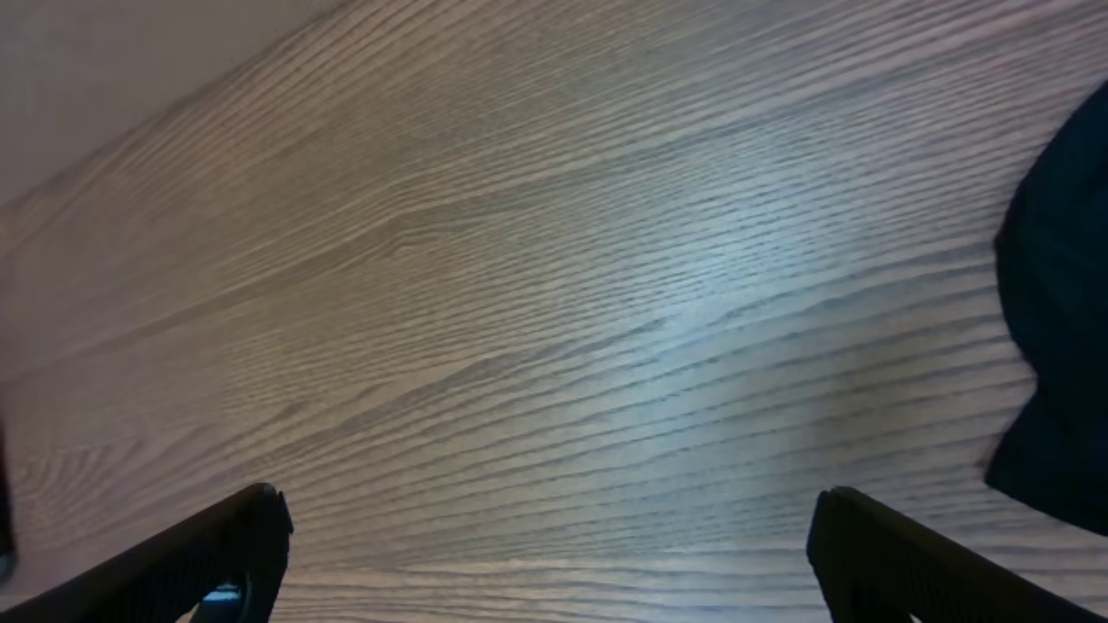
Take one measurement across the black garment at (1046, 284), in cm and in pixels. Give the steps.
Actual size ≈ 15.0 cm
Edge pixels: (1046, 147), (1046, 511)
Size in the image = 511 - 147 = 364 px
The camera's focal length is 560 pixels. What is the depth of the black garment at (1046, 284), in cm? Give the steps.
Distance from the camera = focal length × actual size / size in the image = 560 × 15.0 / 364 = 23.1 cm
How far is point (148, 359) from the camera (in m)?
0.47
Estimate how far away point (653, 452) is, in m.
0.30
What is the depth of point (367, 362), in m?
0.37
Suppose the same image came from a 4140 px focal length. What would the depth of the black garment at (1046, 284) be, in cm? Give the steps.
Distance from the camera = focal length × actual size / size in the image = 4140 × 15.0 / 364 = 170.6 cm
